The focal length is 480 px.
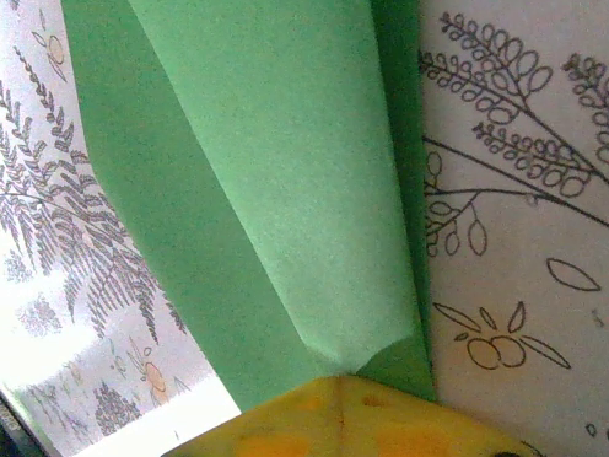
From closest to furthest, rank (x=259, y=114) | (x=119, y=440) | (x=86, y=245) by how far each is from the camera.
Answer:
(x=259, y=114)
(x=86, y=245)
(x=119, y=440)

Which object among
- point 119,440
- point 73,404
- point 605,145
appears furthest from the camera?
point 73,404

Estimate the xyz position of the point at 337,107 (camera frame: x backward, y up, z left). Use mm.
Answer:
(-65, 17, -5)

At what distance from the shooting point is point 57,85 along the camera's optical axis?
136 mm

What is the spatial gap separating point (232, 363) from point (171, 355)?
0.038m

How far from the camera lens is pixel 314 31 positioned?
6.3 cm

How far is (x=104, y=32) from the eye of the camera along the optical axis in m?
0.102

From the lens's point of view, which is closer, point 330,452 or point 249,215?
point 330,452

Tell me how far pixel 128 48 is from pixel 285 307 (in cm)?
6.1

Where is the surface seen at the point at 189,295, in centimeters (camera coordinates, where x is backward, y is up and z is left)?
(-11.6, -1.6, 2.7)

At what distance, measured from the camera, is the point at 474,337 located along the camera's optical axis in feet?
0.228

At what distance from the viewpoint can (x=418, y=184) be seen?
67 mm

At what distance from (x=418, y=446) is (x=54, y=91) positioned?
0.432 ft

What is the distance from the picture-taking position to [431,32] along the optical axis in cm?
5.9

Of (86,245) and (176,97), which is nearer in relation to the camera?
(176,97)

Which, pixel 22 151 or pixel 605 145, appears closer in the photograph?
pixel 605 145

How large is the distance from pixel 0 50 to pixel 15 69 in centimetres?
1.0

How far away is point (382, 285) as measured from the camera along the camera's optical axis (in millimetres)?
72

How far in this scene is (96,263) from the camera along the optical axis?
0.159m

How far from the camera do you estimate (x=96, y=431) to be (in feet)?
0.747

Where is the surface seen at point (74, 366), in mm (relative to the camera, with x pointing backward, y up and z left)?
(-216, -60, 100)

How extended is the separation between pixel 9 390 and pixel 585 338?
0.384 m
